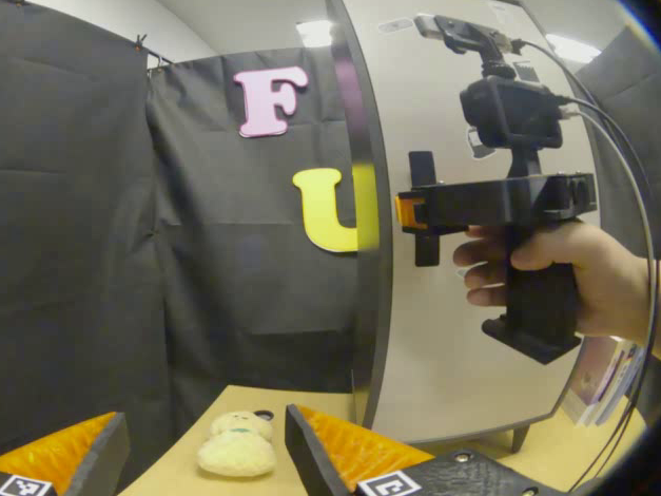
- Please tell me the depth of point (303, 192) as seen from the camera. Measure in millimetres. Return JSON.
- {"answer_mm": 1097}
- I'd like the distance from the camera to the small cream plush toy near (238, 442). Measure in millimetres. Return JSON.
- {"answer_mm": 502}
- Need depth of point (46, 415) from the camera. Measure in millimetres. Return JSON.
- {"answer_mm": 503}
